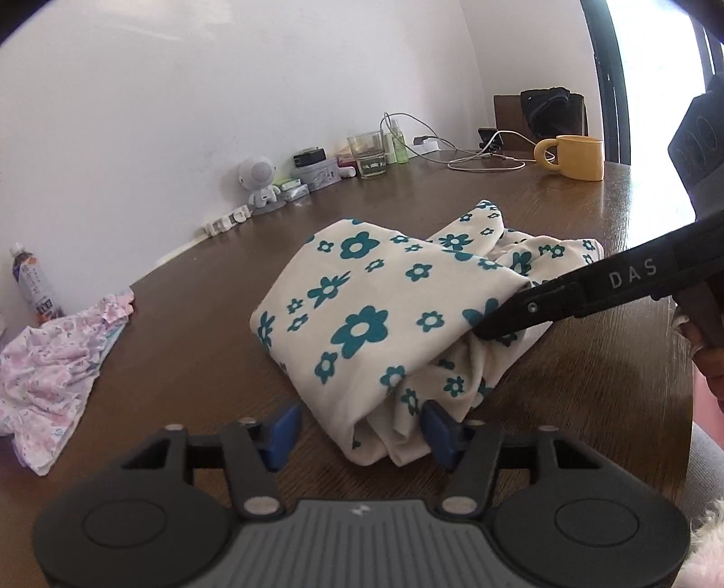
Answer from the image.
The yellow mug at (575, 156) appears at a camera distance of 18.0 inches.
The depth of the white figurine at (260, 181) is 26.2 inches.
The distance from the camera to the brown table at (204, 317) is 13.5 inches.
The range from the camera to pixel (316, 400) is 6.3 inches.
